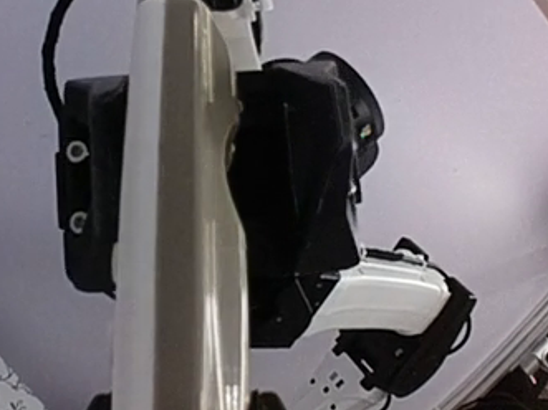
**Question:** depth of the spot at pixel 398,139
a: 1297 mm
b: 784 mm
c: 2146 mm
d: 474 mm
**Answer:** b

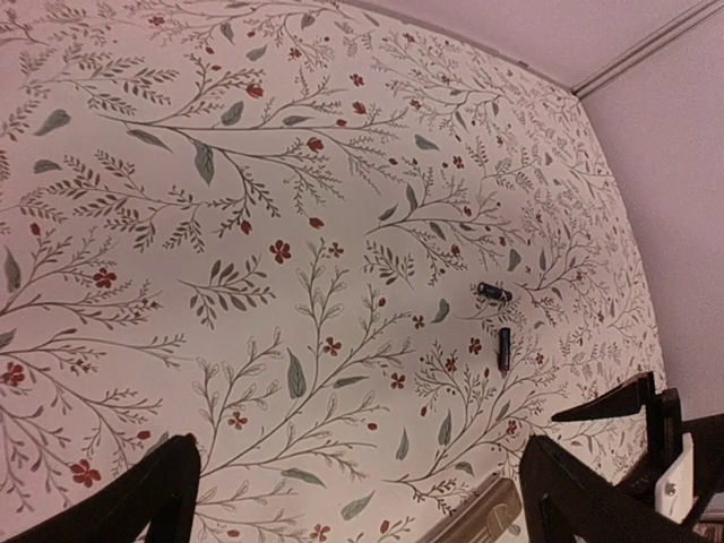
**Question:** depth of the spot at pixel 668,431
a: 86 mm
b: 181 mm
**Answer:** b

